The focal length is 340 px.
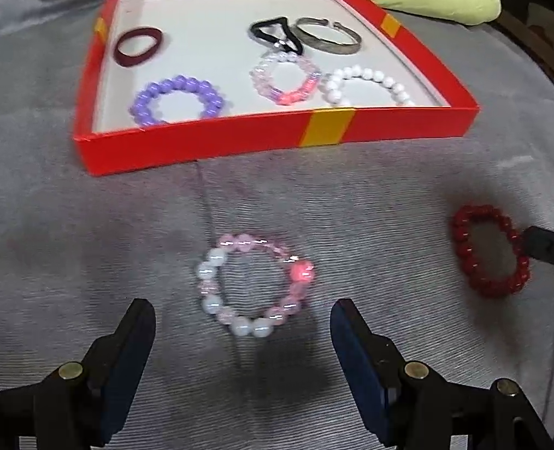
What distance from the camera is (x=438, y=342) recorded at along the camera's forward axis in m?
0.142

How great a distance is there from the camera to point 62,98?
0.193m

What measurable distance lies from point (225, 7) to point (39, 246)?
0.282 m

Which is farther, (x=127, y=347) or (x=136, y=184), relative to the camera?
(x=136, y=184)

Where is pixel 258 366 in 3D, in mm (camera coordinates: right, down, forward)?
(-6, 57, 126)

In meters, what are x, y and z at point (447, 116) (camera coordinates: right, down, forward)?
(0.119, -0.073, 0.202)

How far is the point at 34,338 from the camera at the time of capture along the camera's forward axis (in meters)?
0.111

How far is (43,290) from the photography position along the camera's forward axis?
123 millimetres

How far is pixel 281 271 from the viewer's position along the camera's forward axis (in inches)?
5.85

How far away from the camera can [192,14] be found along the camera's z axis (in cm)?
26.8

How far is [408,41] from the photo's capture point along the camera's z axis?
0.851 feet

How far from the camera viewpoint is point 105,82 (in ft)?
0.653

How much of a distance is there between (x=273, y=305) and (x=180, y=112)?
0.130m

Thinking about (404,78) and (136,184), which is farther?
(404,78)

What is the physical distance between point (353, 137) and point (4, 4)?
1.514ft

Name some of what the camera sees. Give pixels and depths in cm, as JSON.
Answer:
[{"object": "red box", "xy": [268, 141], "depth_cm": 18.0}]

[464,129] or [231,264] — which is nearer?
[231,264]

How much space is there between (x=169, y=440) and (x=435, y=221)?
17.2 cm
